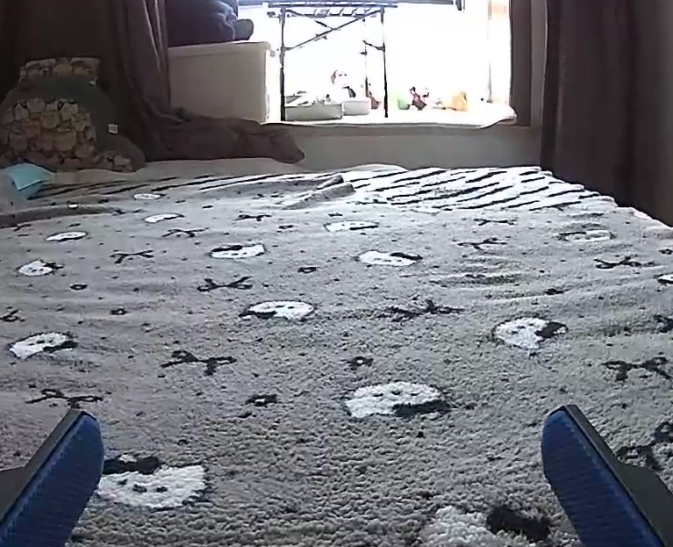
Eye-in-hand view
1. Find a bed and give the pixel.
(325, 363)
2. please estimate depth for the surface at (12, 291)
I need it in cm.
75.7 cm.
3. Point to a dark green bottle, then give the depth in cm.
Not in the image.
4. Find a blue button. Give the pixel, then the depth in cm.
Not found.
